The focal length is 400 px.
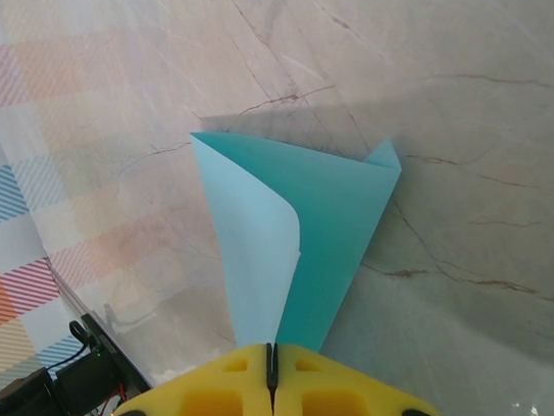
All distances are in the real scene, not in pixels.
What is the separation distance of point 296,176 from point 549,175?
5.8cm

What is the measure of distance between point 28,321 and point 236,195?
75.4cm

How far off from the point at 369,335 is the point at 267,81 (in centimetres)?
8.0

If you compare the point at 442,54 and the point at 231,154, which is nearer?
the point at 442,54

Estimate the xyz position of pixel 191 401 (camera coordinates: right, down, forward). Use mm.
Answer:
(-15, 33, 68)

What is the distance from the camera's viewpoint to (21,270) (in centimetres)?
68.7

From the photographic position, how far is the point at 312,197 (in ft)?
0.356

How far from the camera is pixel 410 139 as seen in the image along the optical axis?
0.283 feet

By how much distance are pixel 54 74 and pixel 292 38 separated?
0.223 meters

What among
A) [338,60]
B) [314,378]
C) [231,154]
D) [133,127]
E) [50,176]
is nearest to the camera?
[314,378]

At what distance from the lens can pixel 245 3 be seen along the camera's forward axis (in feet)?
0.353

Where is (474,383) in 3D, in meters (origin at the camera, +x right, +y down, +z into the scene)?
(0.048, 0.043, 0.097)

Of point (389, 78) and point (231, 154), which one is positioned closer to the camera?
point (389, 78)

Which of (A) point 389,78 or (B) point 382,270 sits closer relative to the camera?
(A) point 389,78

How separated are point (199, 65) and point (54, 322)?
2.545ft

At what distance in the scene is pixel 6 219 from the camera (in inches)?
25.83

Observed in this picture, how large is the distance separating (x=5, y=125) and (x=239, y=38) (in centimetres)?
49.6

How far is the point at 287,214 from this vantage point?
4.55 inches

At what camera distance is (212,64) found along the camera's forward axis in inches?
5.05

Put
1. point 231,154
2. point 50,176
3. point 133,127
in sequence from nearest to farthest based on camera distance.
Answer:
point 231,154, point 133,127, point 50,176

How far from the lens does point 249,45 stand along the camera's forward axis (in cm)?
11.2

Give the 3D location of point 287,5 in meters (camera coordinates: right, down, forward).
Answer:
(0.002, -0.049, 0.097)

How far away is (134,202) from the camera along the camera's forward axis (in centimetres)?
23.3
